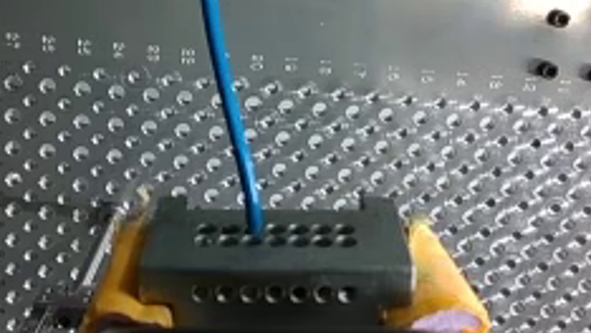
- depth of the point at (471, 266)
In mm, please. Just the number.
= 487
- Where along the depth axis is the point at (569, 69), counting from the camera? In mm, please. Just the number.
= 447
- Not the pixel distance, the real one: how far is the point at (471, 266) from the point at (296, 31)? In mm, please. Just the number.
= 186
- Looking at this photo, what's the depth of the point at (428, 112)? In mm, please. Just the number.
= 452
